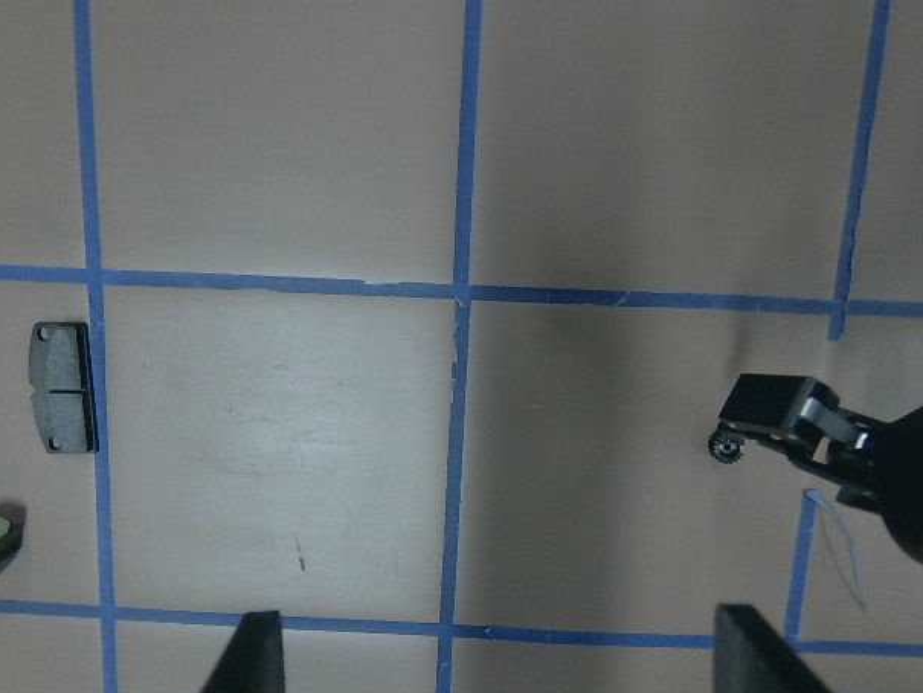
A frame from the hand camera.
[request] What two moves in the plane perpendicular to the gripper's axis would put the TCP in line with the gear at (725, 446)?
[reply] Right by 17.3 cm and down by 2.8 cm.
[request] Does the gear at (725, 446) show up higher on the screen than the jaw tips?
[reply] Yes.
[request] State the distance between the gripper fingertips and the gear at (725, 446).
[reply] Roughly 35.2 cm.
